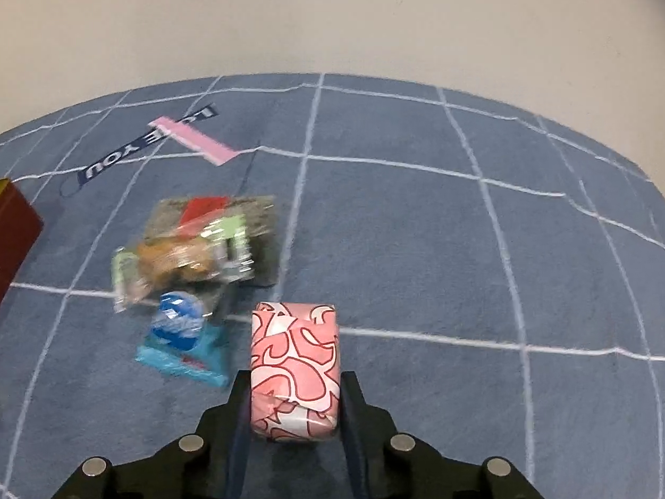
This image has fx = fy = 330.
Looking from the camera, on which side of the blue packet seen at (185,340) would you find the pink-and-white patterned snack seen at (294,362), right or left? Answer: Right
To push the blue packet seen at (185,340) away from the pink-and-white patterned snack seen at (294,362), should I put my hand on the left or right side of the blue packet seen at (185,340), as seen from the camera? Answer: Right
